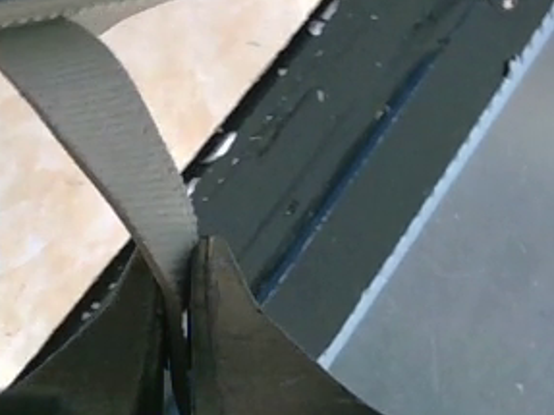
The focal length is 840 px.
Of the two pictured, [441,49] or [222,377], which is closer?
[222,377]

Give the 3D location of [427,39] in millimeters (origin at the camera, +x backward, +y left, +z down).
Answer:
(-353, -62, -70)

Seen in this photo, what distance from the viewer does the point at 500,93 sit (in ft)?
1.339

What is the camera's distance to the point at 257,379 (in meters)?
0.087

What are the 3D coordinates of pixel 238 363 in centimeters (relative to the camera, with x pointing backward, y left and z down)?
(-9.1, 0.4, 1.7)

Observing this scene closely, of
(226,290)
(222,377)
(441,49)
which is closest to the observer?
(222,377)

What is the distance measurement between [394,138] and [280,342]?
0.858 ft

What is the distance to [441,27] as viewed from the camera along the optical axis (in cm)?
35.7

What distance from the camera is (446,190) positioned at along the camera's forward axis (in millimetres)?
397

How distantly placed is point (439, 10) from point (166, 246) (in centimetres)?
25.6

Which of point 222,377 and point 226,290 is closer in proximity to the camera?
point 222,377

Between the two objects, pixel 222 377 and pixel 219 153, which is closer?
pixel 222 377

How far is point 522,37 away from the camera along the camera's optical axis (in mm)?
406

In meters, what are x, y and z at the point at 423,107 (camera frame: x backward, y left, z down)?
(-0.361, -0.061, -0.043)

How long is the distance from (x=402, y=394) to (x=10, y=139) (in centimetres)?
26.3

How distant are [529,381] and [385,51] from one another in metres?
0.286

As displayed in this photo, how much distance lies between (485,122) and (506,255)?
0.091m

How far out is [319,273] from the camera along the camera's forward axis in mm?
339

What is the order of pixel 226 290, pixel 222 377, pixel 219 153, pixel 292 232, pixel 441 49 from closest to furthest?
1. pixel 222 377
2. pixel 226 290
3. pixel 219 153
4. pixel 292 232
5. pixel 441 49

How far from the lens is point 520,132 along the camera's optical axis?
0.434 m

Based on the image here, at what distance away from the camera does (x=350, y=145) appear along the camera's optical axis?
336 mm

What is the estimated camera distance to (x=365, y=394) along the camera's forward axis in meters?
0.394

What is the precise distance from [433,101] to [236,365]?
0.291 metres
